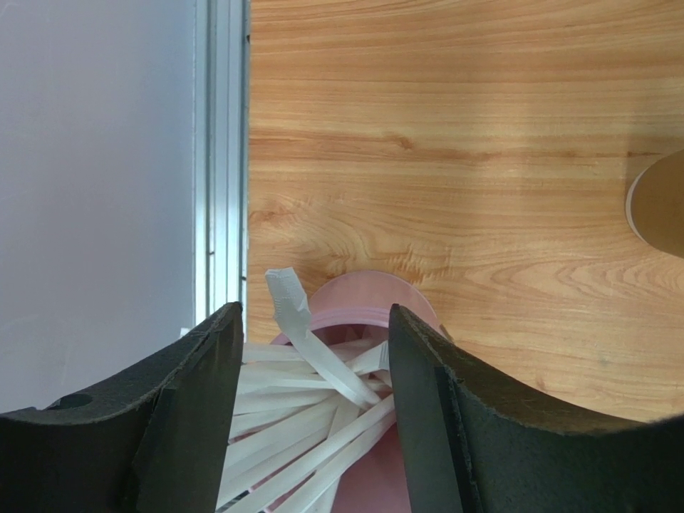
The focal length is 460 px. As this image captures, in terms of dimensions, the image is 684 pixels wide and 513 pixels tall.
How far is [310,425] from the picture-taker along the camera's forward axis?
22.3 cm

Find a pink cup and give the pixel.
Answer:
(368, 294)

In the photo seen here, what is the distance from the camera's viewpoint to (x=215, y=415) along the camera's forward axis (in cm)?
10.7

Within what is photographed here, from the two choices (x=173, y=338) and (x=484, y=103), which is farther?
(x=173, y=338)

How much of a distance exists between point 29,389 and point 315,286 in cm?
19.1

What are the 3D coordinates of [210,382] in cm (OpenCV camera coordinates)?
(-3.0, 2.8, 10.2)

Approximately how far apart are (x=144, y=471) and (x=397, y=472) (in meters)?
0.196

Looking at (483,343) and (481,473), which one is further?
(483,343)

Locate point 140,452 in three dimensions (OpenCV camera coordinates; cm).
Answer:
(-2.8, 2.7, 6.3)

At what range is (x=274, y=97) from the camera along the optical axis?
1.105 feet

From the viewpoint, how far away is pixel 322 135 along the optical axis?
1.102 ft

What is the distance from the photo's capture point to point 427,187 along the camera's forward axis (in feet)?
1.091

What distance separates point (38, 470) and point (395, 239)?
303 mm

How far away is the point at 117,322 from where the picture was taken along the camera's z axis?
0.952 ft

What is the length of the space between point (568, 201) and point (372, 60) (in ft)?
0.549

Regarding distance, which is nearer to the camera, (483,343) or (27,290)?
(27,290)

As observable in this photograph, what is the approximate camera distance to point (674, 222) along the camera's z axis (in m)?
0.250

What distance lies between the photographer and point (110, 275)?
28.0 cm
